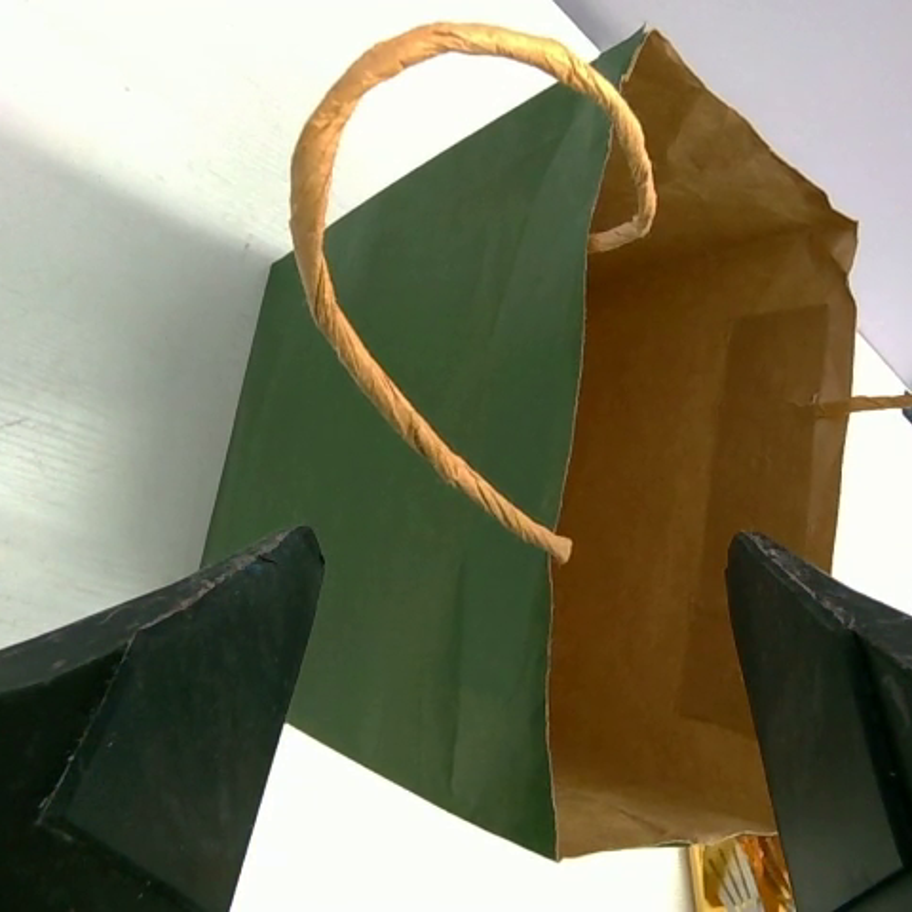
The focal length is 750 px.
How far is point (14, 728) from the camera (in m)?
0.067
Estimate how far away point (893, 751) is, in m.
0.078
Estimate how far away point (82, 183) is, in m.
0.341
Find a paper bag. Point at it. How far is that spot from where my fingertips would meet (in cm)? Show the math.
Where the fingertips would meet: pixel (519, 547), depth ≈ 14.9 cm
Paper bag: pixel (629, 388), depth ≈ 32.0 cm
Ahead = object depth - fingertip depth = 32.0 - 14.9 = 17.1 cm
Right of the fingertips ≈ 4.1 cm
Down from the fingertips ≈ -4.9 cm
Distance = sqrt(ahead^2 + right^2 + down^2) = sqrt(17.1^2 + 4.1^2 + (-4.9)^2) = 18.3 cm
